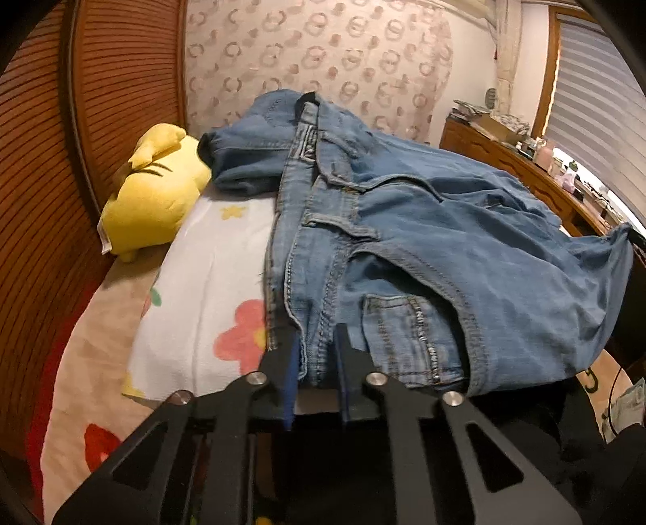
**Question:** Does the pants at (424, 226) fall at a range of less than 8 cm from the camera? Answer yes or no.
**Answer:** no

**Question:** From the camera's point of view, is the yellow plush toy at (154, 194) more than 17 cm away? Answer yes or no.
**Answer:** yes

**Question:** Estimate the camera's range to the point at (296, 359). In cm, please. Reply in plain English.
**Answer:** Seen from the camera, the point at (296, 359) lies at a depth of 9.5 cm.

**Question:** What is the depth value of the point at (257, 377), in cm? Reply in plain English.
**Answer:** The distance between the lens and the point at (257, 377) is 7.7 cm.

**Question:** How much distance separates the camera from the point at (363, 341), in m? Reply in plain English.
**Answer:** The point at (363, 341) is at a depth of 0.132 m.

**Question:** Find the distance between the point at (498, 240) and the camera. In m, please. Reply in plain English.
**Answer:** The point at (498, 240) sits 0.224 m from the camera.

